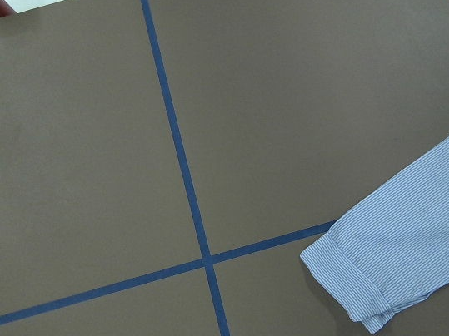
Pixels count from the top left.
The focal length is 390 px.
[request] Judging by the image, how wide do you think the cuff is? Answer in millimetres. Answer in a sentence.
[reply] The cuff measures 43 mm across.
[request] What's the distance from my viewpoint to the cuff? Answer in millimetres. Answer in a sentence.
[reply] The camera's distance to the cuff comes out to 432 mm.
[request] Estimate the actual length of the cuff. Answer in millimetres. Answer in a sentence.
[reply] Physically, the cuff is about 114 mm in length.
